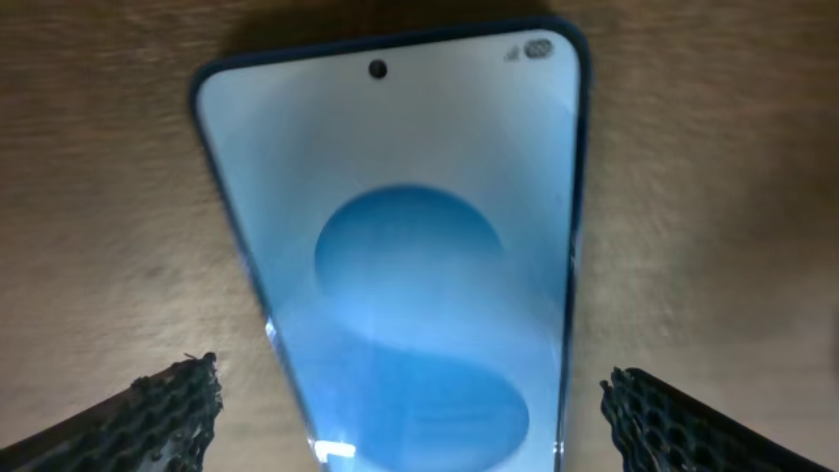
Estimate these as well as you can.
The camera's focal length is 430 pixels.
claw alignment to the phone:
0.00 m left / 0.05 m up
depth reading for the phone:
0.08 m
